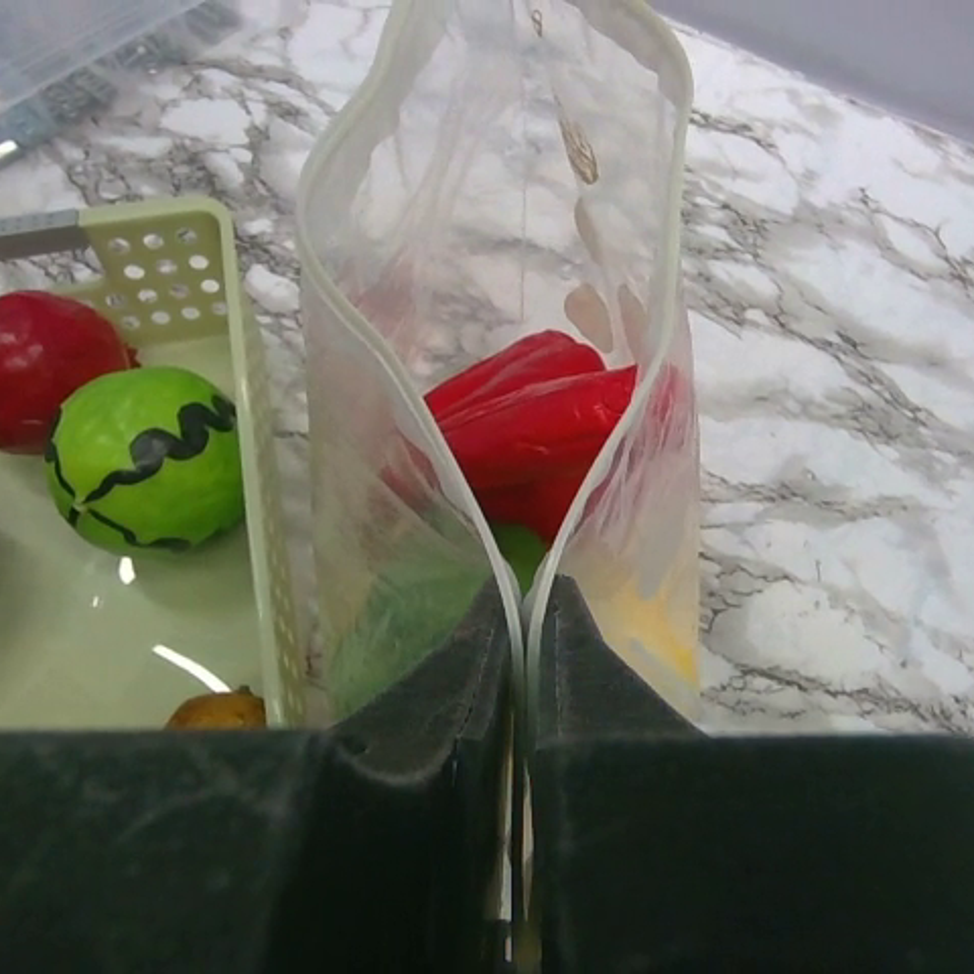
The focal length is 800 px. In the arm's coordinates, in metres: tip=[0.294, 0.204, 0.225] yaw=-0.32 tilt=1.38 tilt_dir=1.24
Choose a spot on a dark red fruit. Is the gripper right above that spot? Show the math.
Dark red fruit: at (9, 360)
Spot straight below the gripper: (523, 780)
Error right in the picture ≈ -0.215 m
Error up in the picture ≈ 0.152 m
Picture right, in the arm's axes = (cos(yaw), sin(yaw)) = (cos(-0.32), sin(-0.32)) = (0.949, -0.315)
Picture up, in the arm's axes = (-sin(yaw), cos(yaw)) = (0.315, 0.949)
Move = error right × picture right + error up × picture up = -0.215 × (0.949, -0.315) + 0.152 × (0.315, 0.949) = (-0.156, 0.212) m
Target = tip + move = (0.294, 0.204) + (-0.156, 0.212) = (0.138, 0.416) m
Length of the move = √((-0.156)² + 0.212²) = 0.263 m
Lined up (within 0.02 m)? 0.263 ≥ 0.02, so no
